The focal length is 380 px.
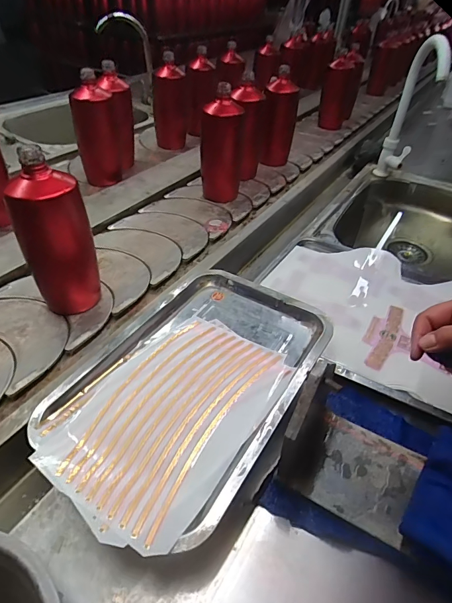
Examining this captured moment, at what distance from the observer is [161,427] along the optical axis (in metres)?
0.367

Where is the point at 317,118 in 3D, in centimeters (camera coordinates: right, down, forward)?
(32.8, -65.1, 134.1)

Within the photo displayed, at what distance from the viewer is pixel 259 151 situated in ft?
3.031

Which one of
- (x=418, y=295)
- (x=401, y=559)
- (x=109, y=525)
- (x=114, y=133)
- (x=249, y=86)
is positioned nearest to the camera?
(x=109, y=525)

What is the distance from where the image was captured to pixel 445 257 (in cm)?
81.3

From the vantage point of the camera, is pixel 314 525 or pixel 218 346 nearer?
pixel 314 525

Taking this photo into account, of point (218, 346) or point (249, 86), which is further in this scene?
point (249, 86)

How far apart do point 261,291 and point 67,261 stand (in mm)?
251

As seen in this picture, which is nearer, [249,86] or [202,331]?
[202,331]

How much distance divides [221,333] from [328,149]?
790 millimetres

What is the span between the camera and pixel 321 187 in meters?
0.947

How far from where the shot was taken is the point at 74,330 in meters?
0.490

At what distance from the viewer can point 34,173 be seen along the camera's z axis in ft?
1.365

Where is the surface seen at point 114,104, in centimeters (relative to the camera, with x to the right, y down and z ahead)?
(-22.6, -40.0, 76.9)

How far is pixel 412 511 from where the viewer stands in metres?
0.328

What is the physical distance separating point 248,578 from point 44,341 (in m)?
0.339

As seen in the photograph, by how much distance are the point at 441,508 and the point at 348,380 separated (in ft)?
0.517

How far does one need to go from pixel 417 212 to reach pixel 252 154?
1.395 ft

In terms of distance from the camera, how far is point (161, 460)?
343mm

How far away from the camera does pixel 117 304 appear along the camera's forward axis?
1.743ft

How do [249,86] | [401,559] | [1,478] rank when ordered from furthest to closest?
[249,86] > [1,478] > [401,559]

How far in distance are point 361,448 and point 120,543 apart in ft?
0.809

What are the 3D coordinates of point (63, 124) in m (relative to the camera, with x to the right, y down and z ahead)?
(-0.537, -0.589, 1.263)
